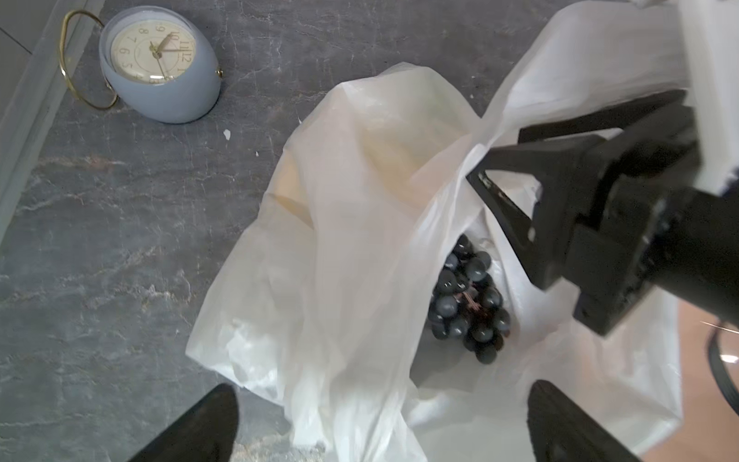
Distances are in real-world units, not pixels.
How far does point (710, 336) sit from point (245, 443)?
19.62 inches

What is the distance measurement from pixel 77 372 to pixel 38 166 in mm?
172

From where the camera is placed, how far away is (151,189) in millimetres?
294

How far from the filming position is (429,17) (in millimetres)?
361

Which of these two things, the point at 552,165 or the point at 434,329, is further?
the point at 434,329

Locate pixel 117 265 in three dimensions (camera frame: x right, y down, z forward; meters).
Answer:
(-0.219, 0.028, 0.280)

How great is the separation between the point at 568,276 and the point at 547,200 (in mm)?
30

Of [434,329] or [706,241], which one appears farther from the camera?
[434,329]

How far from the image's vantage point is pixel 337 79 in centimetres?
33.4

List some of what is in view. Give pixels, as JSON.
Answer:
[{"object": "crinkly translucent white plastic bag", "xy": [348, 205]}]

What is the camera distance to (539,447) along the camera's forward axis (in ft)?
0.277

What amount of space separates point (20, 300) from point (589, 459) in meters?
0.391

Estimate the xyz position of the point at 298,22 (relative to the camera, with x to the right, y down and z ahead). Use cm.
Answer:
(-7.6, -21.3, 34.1)

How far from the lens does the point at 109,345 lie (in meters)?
0.269

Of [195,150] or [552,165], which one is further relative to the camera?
[195,150]

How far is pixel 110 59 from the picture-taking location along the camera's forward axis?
10.34 inches

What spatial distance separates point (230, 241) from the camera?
29.4 centimetres

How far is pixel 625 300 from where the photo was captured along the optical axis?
114 millimetres
